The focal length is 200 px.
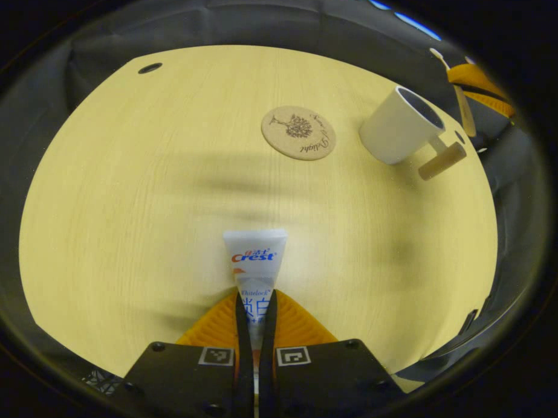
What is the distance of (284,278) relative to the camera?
6.78 inches

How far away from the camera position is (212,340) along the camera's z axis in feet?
0.242

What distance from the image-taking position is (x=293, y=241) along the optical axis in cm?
18.2

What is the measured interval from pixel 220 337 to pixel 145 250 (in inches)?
5.03

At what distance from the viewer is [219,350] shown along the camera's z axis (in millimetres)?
60

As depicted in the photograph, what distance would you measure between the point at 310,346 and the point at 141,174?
0.227m

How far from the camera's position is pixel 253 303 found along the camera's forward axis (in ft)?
0.382

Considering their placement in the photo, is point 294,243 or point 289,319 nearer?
point 289,319

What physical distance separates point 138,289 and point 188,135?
20.1cm

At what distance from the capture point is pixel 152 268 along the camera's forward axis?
0.484 ft

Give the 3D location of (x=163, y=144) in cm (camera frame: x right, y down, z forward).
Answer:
(-13.0, -8.7, 18.0)

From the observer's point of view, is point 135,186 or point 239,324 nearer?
point 239,324

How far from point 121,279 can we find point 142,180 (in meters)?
0.125

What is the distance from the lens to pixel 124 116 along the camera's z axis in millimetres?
180

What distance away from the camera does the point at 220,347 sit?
2.43 inches

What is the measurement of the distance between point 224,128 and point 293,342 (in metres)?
0.234

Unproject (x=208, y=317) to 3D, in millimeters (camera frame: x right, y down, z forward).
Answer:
(-41, 77, 96)

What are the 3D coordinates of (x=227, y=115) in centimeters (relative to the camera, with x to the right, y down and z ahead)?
(-5.9, -13.2, 20.6)

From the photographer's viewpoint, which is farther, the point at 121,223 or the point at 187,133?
the point at 187,133

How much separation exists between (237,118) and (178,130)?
7.5 cm

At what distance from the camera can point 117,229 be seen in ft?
0.485
